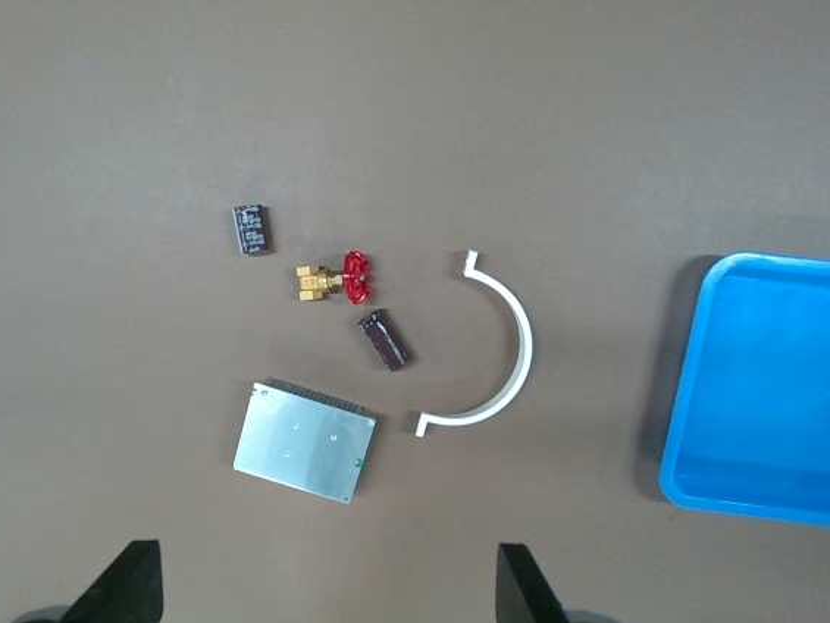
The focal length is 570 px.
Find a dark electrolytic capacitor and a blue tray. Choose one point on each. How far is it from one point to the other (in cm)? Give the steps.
Dark electrolytic capacitor: at (378, 326), depth ≈ 58.0 cm
Blue tray: at (747, 451), depth ≈ 59.9 cm
Offset in the image plane ≈ 41.4 cm
Depth offset = 59.9 - 58.0 = 1.9 cm
Straight-line distance = sqrt(offset in the image plane^2 + depth offset^2) = sqrt(41.4^2 + 1.9^2) = 41.4 cm
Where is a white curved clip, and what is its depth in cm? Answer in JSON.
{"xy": [469, 418], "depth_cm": 58.9}
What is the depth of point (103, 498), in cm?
65.7
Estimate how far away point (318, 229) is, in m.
0.587
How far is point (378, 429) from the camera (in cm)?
62.2
